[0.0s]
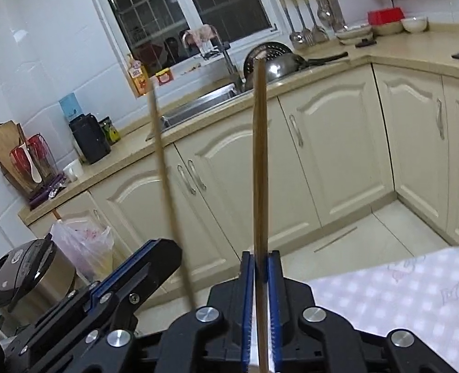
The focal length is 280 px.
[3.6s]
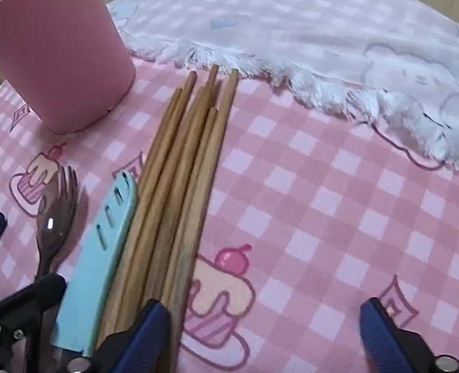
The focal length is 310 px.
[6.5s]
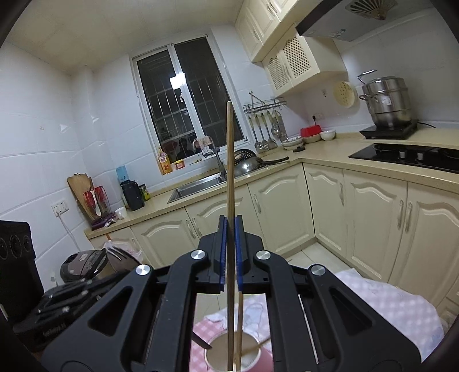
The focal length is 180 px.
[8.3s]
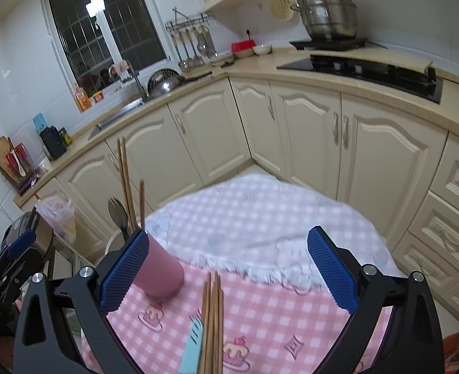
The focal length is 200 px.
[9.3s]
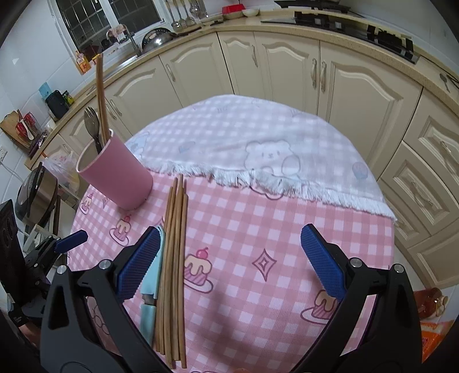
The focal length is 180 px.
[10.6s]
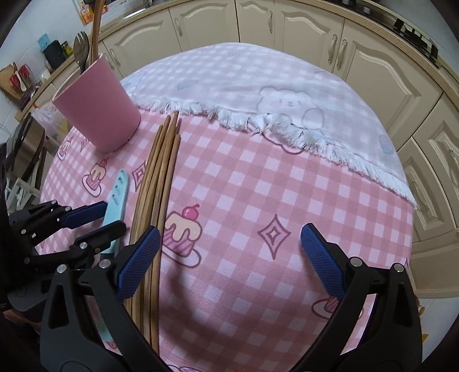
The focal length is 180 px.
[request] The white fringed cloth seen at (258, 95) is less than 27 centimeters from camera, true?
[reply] Yes.
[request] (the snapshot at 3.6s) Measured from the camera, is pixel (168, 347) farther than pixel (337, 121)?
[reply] No.
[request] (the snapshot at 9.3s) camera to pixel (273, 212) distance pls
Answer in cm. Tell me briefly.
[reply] Maybe 20 centimeters.
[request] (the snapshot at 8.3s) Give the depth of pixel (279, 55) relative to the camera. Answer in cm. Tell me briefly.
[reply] That's 117 centimeters.
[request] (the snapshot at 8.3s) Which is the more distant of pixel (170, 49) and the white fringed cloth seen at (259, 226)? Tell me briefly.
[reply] The more distant is pixel (170, 49).
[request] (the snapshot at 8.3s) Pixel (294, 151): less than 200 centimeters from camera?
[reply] Yes.
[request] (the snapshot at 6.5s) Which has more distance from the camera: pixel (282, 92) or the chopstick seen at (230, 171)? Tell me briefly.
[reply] Probably pixel (282, 92).
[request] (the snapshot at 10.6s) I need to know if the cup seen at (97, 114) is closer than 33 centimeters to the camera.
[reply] Yes.
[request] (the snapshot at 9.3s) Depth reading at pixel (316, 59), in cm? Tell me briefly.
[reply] Pixel (316, 59) sits about 52 centimeters away.
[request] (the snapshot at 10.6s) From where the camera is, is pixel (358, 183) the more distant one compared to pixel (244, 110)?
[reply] No.
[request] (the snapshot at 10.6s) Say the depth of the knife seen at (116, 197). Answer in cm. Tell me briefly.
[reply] About 15 centimeters from the camera.
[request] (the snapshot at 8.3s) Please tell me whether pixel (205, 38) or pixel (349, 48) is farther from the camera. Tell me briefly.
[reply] My answer is pixel (205, 38).
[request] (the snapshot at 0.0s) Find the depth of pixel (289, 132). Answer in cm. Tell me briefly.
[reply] Somewhere near 109 centimeters.
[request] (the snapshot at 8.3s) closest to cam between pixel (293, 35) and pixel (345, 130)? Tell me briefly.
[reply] Closer: pixel (345, 130)
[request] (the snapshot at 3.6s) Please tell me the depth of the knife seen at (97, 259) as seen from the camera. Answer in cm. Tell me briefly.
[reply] 13 centimeters from the camera.
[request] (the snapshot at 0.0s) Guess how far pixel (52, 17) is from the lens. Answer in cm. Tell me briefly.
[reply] Roughly 119 centimeters from the viewpoint.
